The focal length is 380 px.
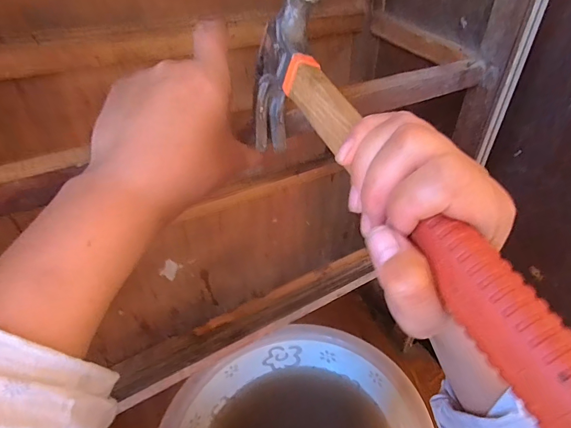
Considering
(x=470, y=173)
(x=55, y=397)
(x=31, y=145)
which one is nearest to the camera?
(x=470, y=173)

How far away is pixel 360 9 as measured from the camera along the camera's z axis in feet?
1.776

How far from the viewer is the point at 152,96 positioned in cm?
23.9

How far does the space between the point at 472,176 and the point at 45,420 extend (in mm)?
207

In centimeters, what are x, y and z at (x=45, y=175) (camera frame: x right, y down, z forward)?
(-13.5, -2.0, 24.6)

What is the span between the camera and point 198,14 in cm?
46.1

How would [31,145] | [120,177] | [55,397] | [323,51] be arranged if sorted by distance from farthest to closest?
[323,51] > [31,145] > [120,177] > [55,397]

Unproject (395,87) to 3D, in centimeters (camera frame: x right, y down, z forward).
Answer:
(10.5, -11.5, 35.9)

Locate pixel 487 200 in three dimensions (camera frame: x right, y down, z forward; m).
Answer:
(0.082, -0.005, 0.146)

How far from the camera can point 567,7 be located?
0.382m

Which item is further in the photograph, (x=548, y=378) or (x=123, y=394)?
(x=123, y=394)

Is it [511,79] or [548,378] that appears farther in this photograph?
[511,79]

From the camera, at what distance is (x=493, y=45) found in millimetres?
386

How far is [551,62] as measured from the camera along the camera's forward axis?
0.405m

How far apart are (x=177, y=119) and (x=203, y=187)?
0.041m

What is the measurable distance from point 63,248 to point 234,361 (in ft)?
1.558

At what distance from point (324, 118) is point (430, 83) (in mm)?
205

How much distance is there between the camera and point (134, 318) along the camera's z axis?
66.8 cm

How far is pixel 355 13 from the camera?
21.46 inches

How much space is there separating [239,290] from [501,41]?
61.7cm

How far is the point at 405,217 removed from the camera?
152 millimetres

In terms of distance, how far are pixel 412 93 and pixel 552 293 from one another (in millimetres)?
358

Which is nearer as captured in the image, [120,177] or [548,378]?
[548,378]
